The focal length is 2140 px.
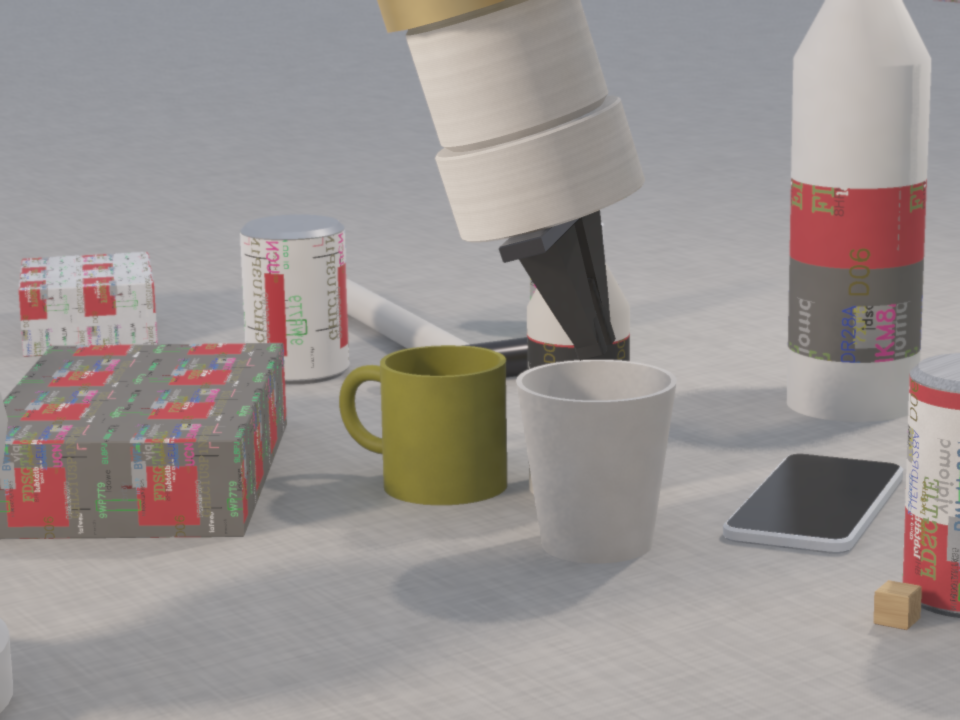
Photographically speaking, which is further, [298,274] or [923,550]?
[298,274]

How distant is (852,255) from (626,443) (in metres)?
0.32

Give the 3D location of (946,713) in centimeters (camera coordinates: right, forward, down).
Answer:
(20.9, 95.6, 15.8)

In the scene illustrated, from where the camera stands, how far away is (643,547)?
45.66 inches

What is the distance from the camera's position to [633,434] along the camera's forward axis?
112.5cm

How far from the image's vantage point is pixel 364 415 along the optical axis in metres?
1.44

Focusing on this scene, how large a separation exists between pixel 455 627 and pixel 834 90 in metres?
0.48

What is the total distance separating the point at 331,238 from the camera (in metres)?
1.50

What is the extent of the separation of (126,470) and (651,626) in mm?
319

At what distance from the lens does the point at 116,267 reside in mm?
1663

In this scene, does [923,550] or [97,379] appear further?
[97,379]

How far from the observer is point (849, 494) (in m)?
1.23

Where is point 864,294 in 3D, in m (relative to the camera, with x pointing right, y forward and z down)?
(0.248, 1.378, -0.042)

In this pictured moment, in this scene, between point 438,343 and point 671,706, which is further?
point 438,343

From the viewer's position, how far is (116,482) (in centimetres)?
119.5

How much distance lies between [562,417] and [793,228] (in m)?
0.34

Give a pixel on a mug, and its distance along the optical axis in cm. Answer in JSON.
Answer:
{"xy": [436, 423], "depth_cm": 123.7}

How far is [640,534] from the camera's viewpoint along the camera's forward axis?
1154 mm
